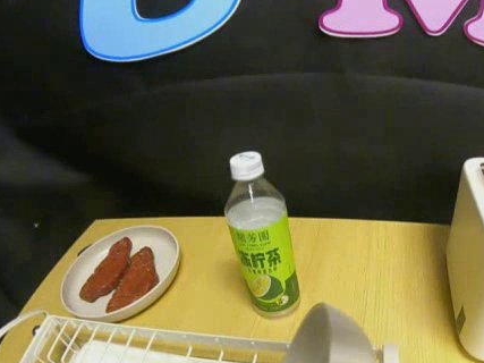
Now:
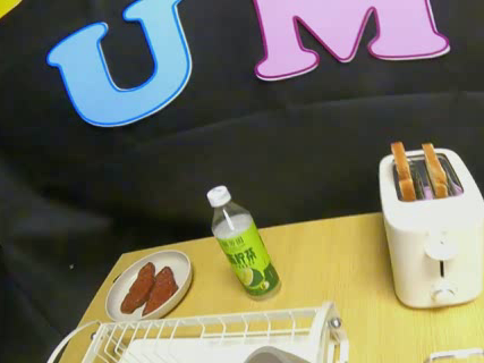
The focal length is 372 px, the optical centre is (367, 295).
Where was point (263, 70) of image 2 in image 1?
[329, 22]
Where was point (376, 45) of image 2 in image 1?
[474, 26]
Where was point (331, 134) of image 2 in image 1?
[391, 117]
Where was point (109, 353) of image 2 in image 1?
[55, 357]
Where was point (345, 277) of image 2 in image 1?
[387, 304]
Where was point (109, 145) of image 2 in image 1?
[110, 85]
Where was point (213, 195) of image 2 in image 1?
[239, 164]
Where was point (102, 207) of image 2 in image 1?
[84, 159]
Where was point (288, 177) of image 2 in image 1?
[323, 160]
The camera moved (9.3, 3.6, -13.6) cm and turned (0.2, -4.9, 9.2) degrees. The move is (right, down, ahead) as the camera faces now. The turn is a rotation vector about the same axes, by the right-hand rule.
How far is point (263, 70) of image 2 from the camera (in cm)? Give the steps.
Same point in image 1: (329, 22)
Lens distortion: too large to triangulate
Depth by eye ≈ 50.2 cm
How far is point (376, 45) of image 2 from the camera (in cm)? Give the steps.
Same point in image 1: (474, 26)
Lens distortion: too large to triangulate
Depth by eye ≈ 49.0 cm
